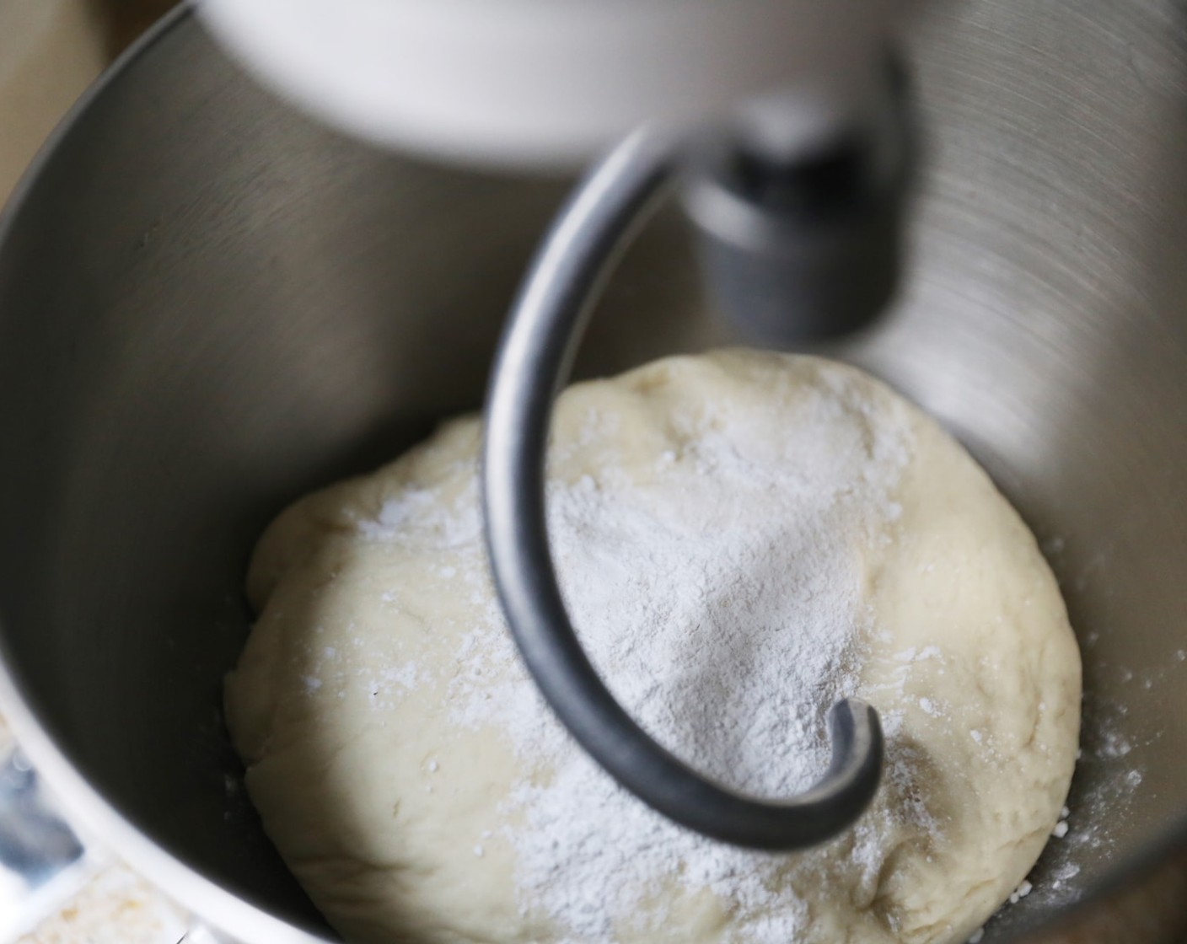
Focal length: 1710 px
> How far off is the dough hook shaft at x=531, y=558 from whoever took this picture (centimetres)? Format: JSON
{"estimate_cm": 28.4}
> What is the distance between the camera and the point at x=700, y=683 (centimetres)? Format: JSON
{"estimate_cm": 34.8}
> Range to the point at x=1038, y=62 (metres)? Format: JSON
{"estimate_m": 0.360}
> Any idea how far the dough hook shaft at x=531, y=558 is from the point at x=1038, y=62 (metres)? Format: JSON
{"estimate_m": 0.163}
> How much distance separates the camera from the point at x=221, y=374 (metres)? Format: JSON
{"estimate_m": 0.377}
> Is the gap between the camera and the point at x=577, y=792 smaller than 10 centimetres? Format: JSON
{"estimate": false}
